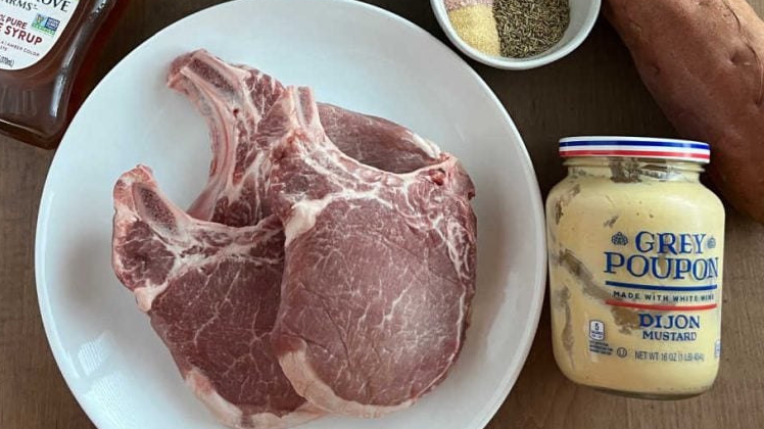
Determine whether the dijon mustard jar at (636, 267) is wider than 1.6 inches.
1) Yes
2) No
Answer: 1
What's the camera depth reading for the dijon mustard jar at (636, 267)?
1) 98.6 inches
2) 21.6 inches
3) 46.1 inches
4) 210.6 inches
Answer: 2
need distance the white ceramic plate at (182, 164) to the dijon mustard jar at (636, 267)
1) 9.4 inches
2) 5.1 inches
Answer: 1
